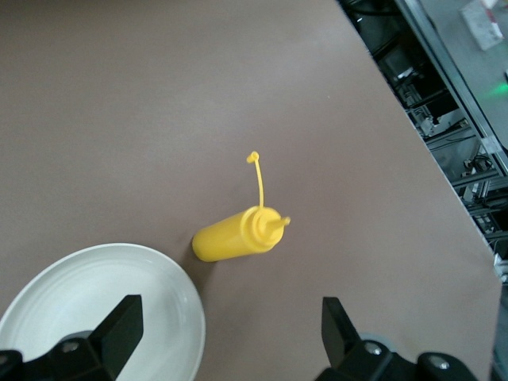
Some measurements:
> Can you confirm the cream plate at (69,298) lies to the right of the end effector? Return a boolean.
false
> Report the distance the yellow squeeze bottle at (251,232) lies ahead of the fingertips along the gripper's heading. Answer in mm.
141mm more.
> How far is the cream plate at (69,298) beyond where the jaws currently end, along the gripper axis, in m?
0.15m along the approach axis.
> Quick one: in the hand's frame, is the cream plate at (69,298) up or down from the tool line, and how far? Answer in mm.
It's 67mm down in the gripper's frame.
